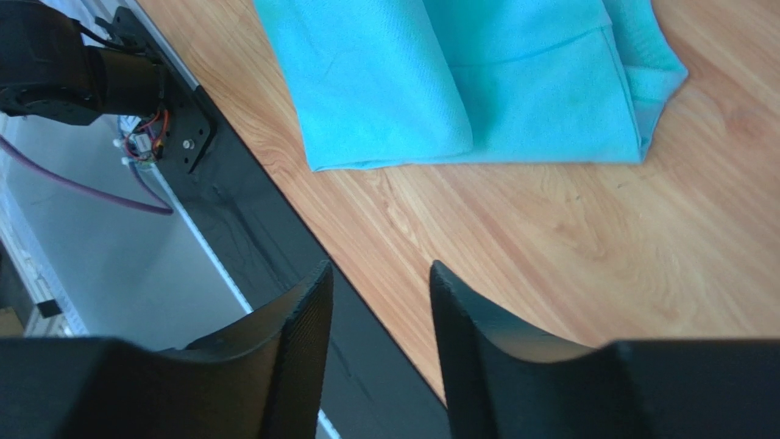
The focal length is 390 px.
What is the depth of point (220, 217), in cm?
40.9
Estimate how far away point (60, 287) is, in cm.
64.2
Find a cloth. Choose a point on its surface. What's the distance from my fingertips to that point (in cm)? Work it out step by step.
Where the fingertips would meet: at (383, 263), depth ~ 14.9 cm
Cloth: at (434, 81), depth ~ 22.9 cm
Ahead = object depth - fingertip depth = 22.9 - 14.9 = 8.0 cm
Right of the fingertips ~ 3.0 cm
Down from the fingertips ~ -9.7 cm
Distance = sqrt(ahead**2 + right**2 + down**2) = sqrt(8.0**2 + 3.0**2 + (-9.7)**2) = 12.9 cm
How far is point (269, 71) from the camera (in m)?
0.35
